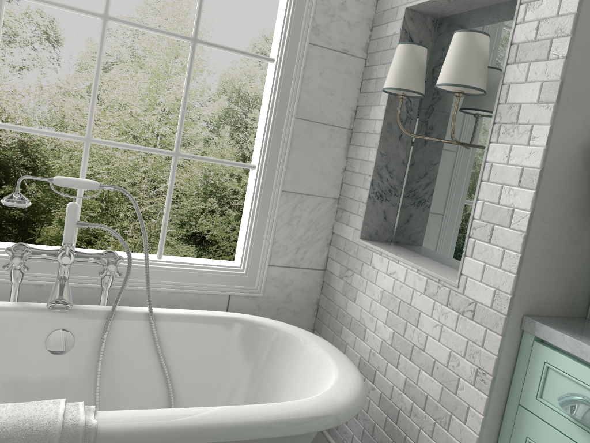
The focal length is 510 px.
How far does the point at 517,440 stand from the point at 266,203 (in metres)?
1.45

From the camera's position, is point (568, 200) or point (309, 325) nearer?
point (568, 200)

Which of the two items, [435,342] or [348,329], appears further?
[348,329]

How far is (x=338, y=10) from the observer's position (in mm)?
2511

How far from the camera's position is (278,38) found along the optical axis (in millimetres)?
2446

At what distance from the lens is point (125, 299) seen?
92.0 inches

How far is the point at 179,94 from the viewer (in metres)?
7.24

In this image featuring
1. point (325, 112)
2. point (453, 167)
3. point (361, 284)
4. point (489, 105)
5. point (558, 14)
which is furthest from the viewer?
point (325, 112)

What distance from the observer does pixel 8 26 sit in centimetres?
632

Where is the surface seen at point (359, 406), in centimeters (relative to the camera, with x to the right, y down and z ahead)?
(21, 69, 170)

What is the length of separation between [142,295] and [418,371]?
1.27 meters

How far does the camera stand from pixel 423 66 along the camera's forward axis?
2.14 meters

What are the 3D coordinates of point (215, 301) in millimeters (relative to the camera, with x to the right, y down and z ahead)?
(-392, 500, 2507)

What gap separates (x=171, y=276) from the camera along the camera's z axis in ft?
7.88

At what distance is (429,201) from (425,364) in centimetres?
73

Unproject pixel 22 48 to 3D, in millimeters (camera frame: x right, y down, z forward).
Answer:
(-3422, -1899, 6417)

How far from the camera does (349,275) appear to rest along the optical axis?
8.16ft

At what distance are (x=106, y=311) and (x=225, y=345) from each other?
1.71 feet

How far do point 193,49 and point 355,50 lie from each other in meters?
0.81

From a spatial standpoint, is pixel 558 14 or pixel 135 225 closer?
pixel 558 14

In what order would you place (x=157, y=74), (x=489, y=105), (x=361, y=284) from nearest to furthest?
(x=489, y=105) < (x=361, y=284) < (x=157, y=74)

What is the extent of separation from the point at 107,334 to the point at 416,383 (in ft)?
3.99

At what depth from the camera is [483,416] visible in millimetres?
1635
